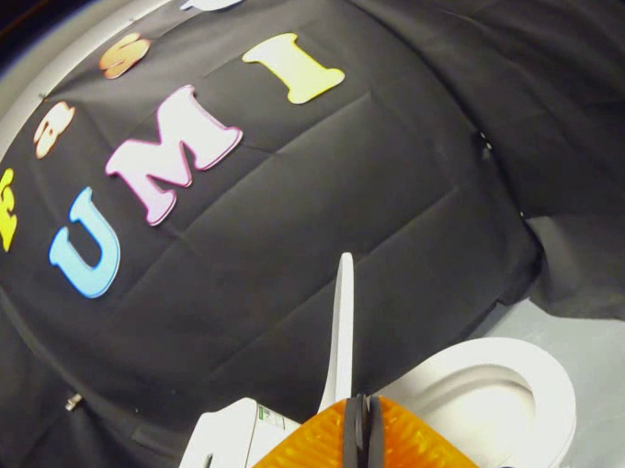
Estimate the real-world distance between the spot at pixel (201, 404) and the dark cloth wall at (282, 243).
Straight line: 0.662 metres.
Depth to the dark cloth wall at (282, 243), please.
Roughly 0.715 metres.
What's the z-distance of the spot at pixel (198, 390) from the camera?
About 0.773 metres.
Along the viewing direction, how far away is the spot at pixel (453, 94)?
About 0.690 metres from the camera.
